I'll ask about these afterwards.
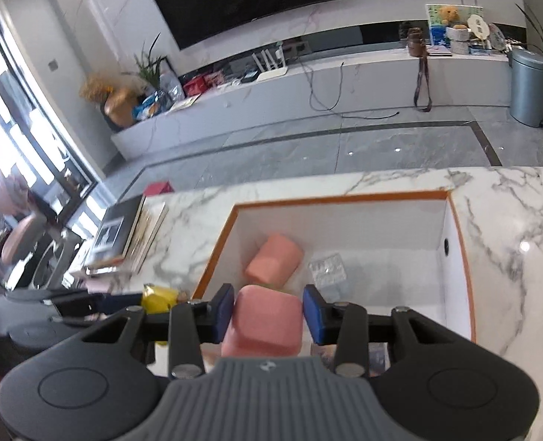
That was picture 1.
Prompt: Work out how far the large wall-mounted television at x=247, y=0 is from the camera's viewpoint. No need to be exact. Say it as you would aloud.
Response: one hundred twenty-seven centimetres

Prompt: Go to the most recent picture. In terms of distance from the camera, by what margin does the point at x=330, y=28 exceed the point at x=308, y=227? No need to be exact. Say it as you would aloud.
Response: ninety-nine centimetres

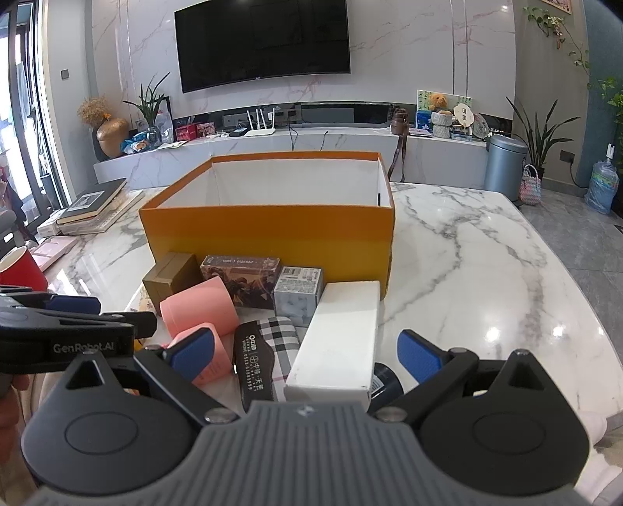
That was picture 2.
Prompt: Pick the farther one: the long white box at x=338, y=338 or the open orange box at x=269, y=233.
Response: the open orange box

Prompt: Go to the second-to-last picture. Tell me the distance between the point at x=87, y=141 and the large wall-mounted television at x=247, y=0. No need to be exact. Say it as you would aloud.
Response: one hundred ninety centimetres

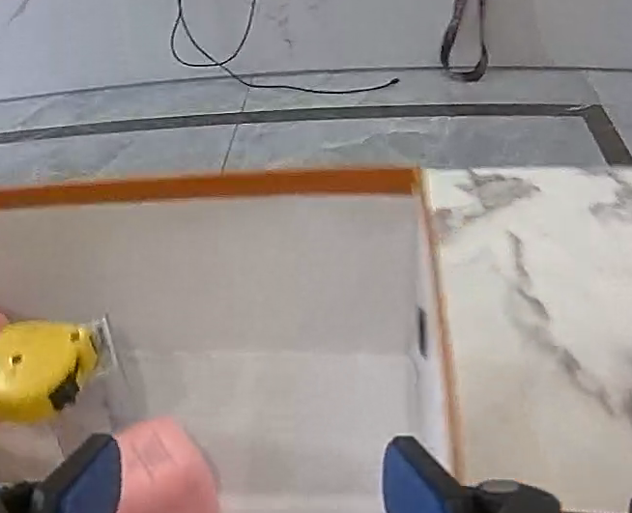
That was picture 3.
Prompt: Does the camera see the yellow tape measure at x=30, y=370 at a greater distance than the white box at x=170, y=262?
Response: no

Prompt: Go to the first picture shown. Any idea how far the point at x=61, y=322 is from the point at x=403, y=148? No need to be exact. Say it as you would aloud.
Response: one hundred thirty-four centimetres

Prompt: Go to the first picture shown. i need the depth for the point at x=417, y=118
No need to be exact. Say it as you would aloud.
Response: one hundred twenty-nine centimetres

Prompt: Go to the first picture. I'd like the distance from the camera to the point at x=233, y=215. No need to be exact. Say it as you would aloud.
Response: thirty-nine centimetres

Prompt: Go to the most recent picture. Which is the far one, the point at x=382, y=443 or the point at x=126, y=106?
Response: the point at x=126, y=106

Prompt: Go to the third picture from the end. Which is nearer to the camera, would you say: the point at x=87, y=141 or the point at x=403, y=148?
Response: the point at x=403, y=148

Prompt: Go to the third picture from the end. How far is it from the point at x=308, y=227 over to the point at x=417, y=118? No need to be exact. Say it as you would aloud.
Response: one hundred twenty-nine centimetres

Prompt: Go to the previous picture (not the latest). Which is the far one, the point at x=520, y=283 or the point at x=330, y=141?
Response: the point at x=330, y=141

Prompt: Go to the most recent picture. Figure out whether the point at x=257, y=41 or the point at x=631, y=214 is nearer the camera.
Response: the point at x=631, y=214

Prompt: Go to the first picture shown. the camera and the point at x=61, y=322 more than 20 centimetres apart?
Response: no

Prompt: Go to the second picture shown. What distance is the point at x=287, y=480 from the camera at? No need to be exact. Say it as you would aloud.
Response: four centimetres

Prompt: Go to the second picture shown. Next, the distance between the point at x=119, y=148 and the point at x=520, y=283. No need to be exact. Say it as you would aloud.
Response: two hundred sixty-seven centimetres

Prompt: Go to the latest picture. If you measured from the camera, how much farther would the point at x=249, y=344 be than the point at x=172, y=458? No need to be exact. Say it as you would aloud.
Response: ten centimetres

